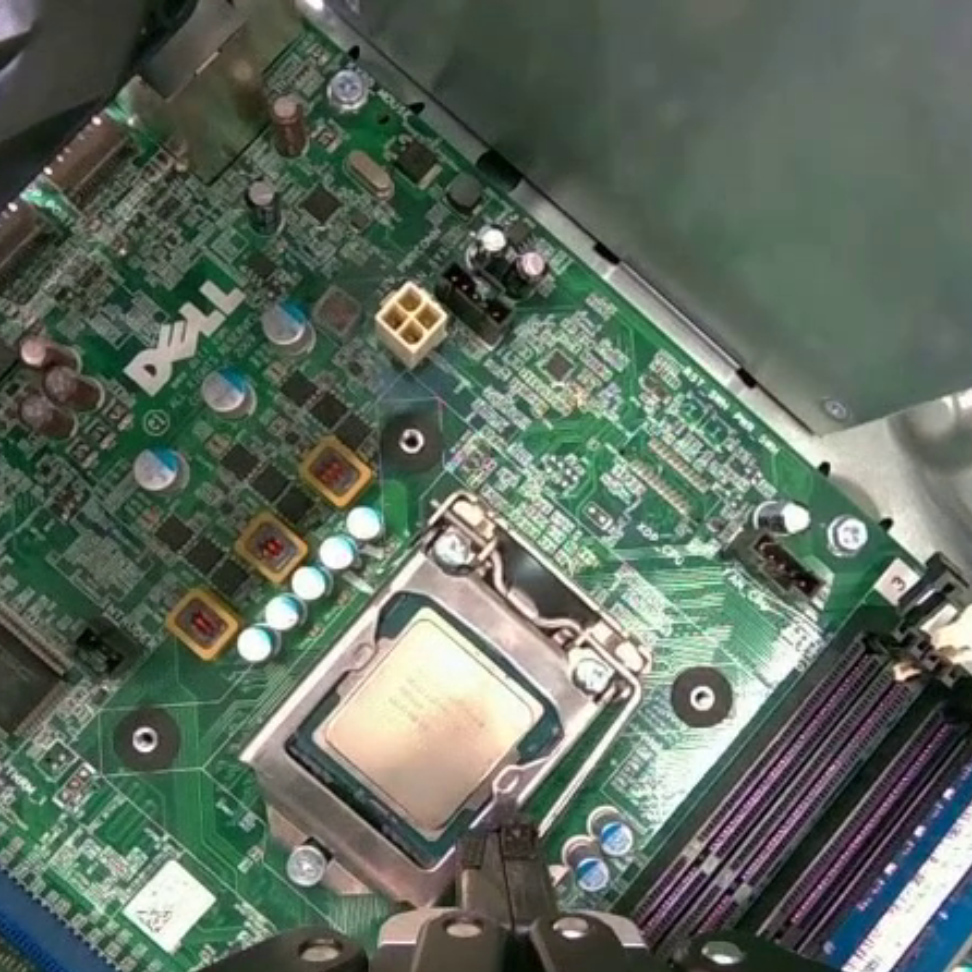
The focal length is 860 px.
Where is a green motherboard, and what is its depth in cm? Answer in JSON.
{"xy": [22, 550], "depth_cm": 16.1}
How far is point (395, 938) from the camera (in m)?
0.110
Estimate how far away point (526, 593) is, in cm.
16.4
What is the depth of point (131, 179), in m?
0.167
